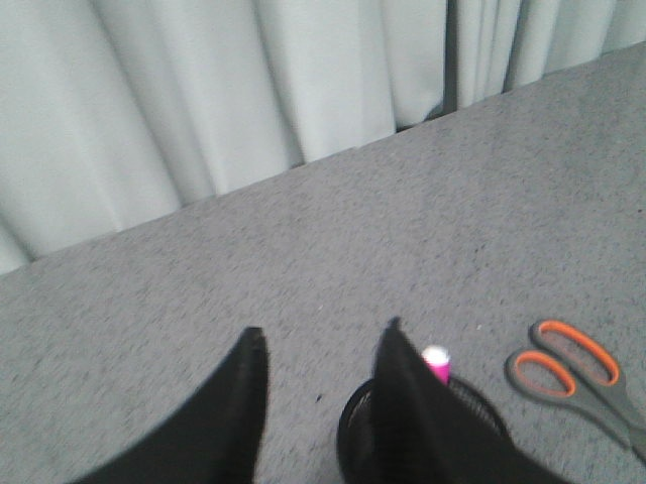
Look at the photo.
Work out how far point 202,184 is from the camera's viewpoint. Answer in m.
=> 0.562
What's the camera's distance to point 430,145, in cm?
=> 61.2
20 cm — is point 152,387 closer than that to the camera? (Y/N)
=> N
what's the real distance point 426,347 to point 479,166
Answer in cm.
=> 25.8
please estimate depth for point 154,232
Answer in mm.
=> 518
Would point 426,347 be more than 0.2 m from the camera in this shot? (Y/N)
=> Y
